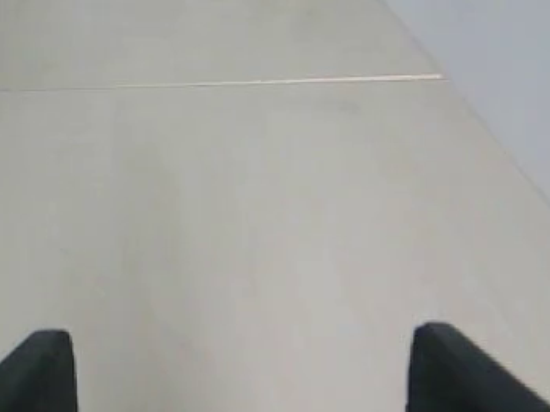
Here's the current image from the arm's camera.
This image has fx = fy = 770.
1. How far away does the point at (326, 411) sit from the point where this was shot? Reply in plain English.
It's roughly 516 mm from the lens.
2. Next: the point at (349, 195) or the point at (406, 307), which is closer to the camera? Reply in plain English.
Going with the point at (406, 307).
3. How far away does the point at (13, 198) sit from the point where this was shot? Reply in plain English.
That's 656 mm.
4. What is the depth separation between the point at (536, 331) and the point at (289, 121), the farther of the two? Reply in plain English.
Looks like 206 mm.
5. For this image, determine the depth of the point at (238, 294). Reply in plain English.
591 mm, roughly.
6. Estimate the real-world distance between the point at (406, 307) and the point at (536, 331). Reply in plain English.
I'd say 96 mm.
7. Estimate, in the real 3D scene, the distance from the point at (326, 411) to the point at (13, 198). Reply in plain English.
approx 324 mm
